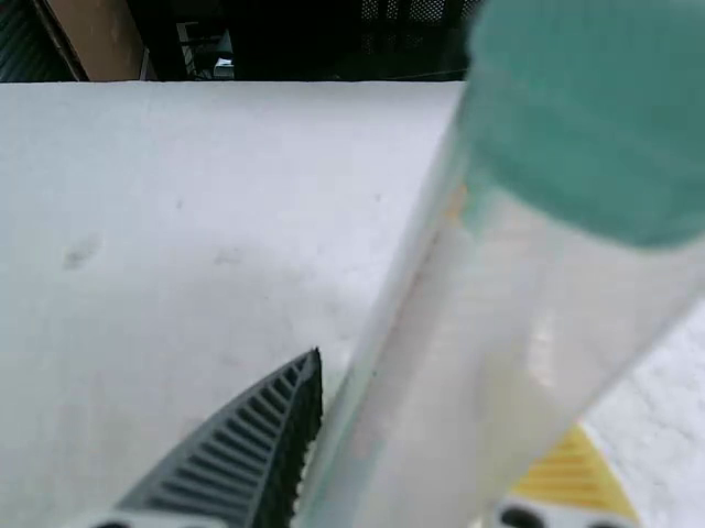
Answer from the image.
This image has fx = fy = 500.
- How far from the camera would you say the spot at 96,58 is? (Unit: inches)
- Relative to the camera, the spot at 96,58 sits at a depth of 40.6 inches.
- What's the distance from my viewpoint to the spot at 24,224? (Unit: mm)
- The spot at 24,224 lies at roughly 339 millimeters from the camera.
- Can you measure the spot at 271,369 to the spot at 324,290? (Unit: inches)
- The real-world distance between the spot at 271,369 and the spot at 324,290 is approximately 2.5 inches.
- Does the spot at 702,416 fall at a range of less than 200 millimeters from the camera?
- no
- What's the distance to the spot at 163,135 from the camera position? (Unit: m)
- The z-distance from the camera to the spot at 163,135 is 0.413 meters.
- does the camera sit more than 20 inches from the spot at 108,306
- no
